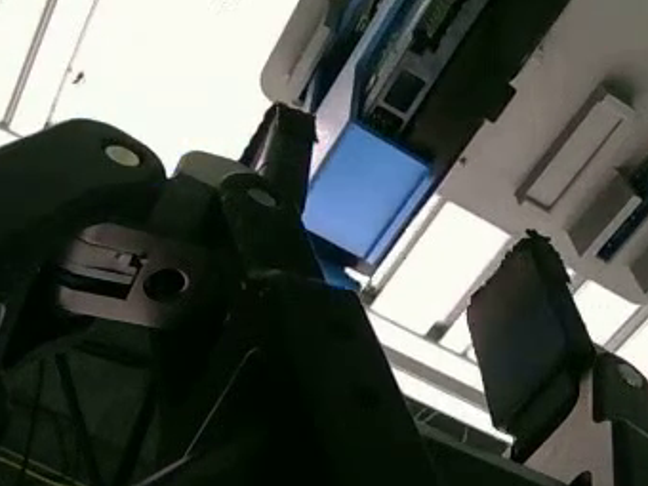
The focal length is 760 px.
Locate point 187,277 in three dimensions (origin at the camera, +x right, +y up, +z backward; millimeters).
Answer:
(-18, -5, -103)

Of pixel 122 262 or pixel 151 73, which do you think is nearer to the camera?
pixel 122 262

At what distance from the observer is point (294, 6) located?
0.298m

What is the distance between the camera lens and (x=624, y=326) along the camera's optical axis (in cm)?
36.5

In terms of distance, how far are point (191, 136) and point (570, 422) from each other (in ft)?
0.811

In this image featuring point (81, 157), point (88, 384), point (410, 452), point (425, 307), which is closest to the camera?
point (410, 452)

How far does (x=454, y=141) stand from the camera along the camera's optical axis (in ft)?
0.514

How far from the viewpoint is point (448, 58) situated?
149 millimetres

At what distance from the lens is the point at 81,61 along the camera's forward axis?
315 mm

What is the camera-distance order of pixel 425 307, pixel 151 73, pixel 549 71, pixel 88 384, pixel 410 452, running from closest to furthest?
pixel 410 452
pixel 549 71
pixel 151 73
pixel 425 307
pixel 88 384

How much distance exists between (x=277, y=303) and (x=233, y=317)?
0.011m

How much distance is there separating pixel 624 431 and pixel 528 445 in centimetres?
2.6

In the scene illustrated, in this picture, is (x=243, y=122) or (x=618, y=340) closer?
(x=243, y=122)

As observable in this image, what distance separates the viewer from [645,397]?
115 millimetres

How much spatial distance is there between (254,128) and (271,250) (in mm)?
229

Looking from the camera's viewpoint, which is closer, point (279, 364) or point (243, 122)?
point (279, 364)

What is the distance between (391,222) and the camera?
0.533ft

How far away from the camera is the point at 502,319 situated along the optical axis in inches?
5.67

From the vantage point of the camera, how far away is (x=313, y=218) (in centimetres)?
16.4

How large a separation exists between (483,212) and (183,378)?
0.801ft

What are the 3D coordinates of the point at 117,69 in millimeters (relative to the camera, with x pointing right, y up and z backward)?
(-85, 71, -315)

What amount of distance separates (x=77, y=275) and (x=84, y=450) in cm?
120.0

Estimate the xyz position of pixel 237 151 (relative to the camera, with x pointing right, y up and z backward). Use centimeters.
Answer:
(-3.7, 3.9, -33.1)
